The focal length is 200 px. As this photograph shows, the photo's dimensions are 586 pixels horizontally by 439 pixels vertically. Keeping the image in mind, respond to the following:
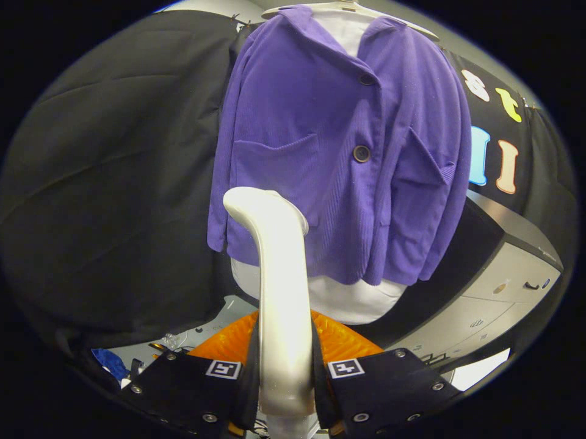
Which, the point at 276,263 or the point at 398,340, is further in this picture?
the point at 398,340

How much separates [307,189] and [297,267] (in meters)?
0.156

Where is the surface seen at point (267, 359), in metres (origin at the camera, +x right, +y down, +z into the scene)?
(-0.012, 0.085, 0.080)

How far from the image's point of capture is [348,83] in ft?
0.610

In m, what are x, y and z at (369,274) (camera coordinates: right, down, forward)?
(0.095, 0.076, 0.227)

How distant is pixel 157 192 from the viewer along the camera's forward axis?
64.4cm

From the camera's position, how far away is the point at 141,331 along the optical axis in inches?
26.75

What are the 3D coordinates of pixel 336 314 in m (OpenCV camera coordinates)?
(0.077, 0.190, 0.306)

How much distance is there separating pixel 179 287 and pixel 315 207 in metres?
0.958

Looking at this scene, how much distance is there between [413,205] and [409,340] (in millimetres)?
441

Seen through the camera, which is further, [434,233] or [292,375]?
[434,233]

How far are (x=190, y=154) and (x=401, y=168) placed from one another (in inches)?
30.42

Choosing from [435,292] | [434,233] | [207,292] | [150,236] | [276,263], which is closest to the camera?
[276,263]

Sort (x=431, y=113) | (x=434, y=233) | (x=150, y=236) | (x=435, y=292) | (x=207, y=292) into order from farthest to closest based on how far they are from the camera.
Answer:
(x=207, y=292)
(x=150, y=236)
(x=435, y=292)
(x=434, y=233)
(x=431, y=113)

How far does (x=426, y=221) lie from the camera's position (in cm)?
23.4

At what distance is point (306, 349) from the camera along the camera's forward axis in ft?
0.282

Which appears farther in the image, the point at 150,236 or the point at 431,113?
the point at 150,236

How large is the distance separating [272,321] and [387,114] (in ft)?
0.845

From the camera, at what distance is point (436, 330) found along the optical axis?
314mm

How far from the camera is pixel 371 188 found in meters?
0.218

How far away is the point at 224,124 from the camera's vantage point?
27.0cm

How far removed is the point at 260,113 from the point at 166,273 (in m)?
0.899

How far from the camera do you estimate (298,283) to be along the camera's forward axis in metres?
0.116
